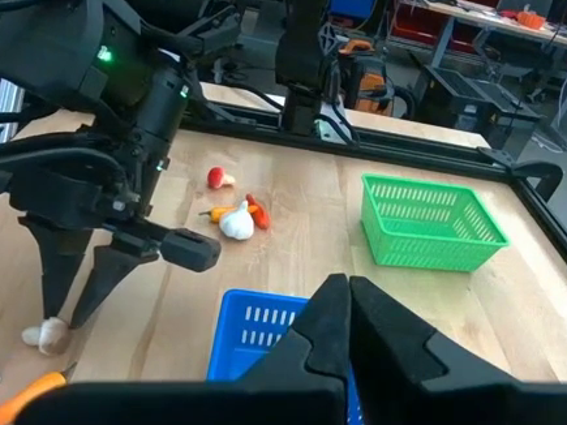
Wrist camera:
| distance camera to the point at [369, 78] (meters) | 2.026 |
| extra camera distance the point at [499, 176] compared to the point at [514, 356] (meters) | 0.280 |
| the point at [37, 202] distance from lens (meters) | 0.276 |
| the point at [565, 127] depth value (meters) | 3.484 |
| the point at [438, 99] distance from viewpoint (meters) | 2.179 |
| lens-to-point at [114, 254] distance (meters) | 0.307 |
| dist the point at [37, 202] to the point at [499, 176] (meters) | 0.651 |
